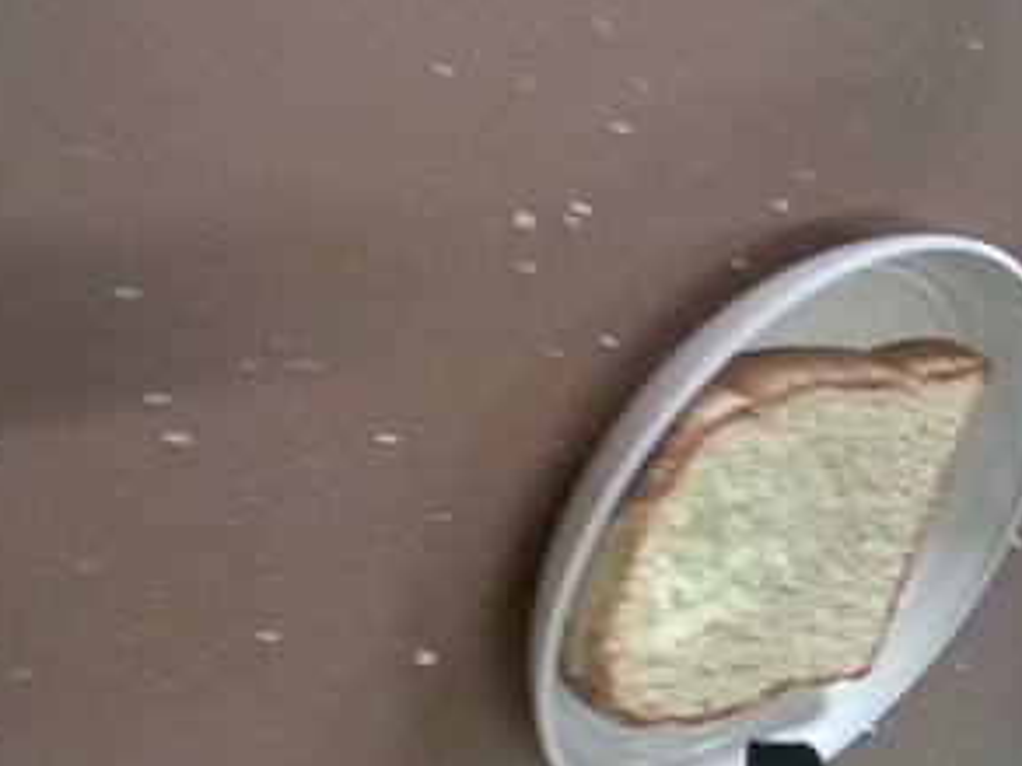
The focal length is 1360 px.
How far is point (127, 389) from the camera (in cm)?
27.6
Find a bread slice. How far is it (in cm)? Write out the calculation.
Pixel: (747, 575)
Edges: (687, 722), (836, 352)
Size in pixels = sqrt((836 - 687)**2 + (722 - 352)**2) = 399 px
Real size ~ 11.6 cm
Distance = focal length * real size / size in pixels = 1360 * 11.6 / 399 = 39.5 cm
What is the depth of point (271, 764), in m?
0.345
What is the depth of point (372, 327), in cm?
30.3
